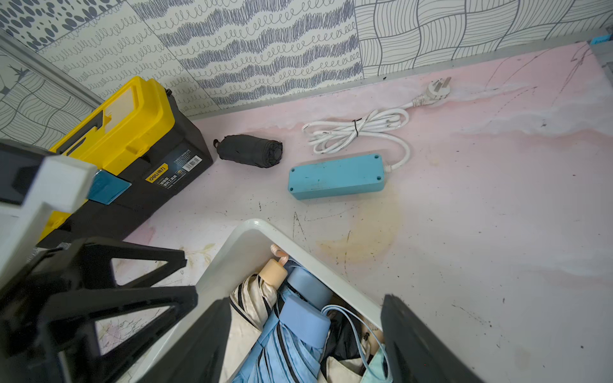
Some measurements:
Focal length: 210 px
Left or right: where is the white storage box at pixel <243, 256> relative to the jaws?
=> left
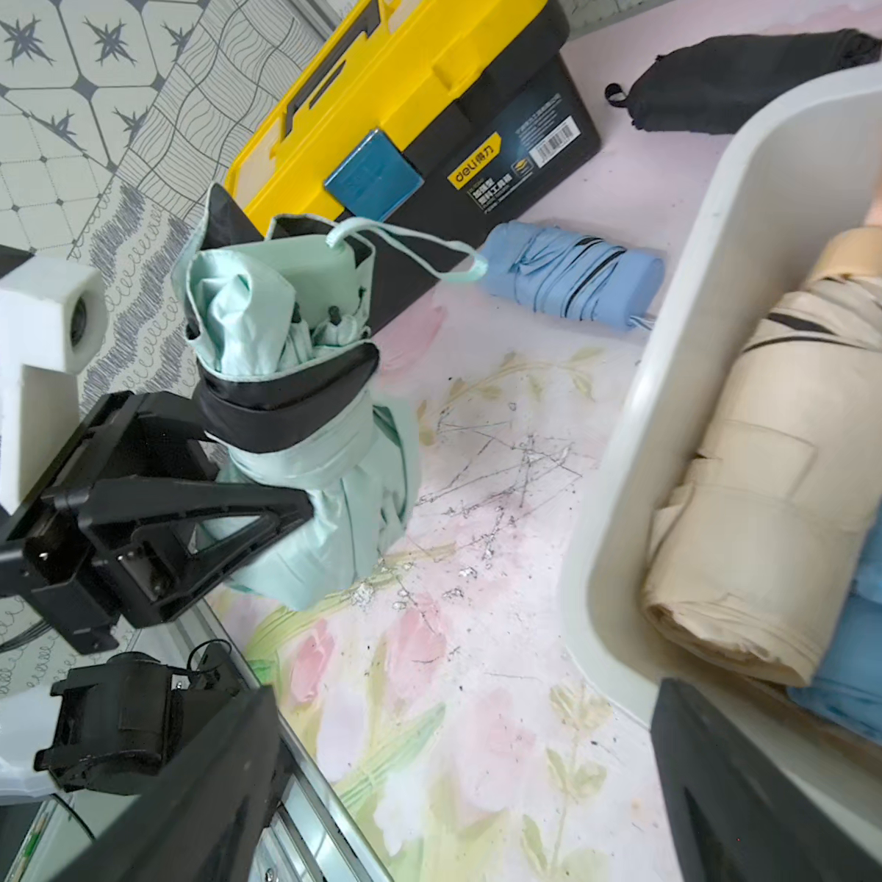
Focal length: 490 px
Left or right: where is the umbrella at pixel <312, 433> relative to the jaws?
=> left
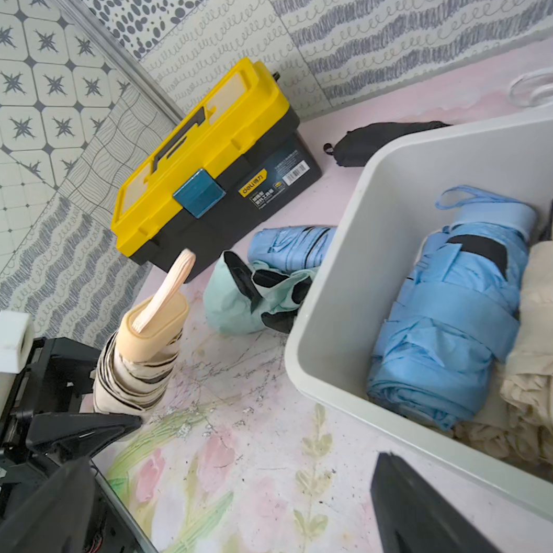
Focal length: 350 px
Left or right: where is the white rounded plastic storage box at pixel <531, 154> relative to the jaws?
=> right
